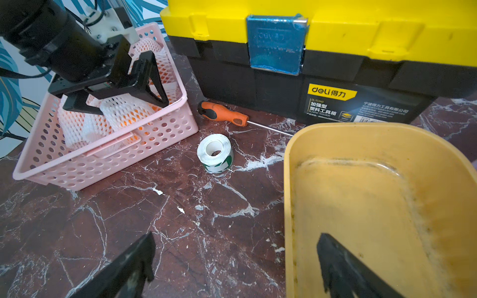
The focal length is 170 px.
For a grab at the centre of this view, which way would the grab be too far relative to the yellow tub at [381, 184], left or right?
left

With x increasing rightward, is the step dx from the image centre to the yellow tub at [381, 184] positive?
yes

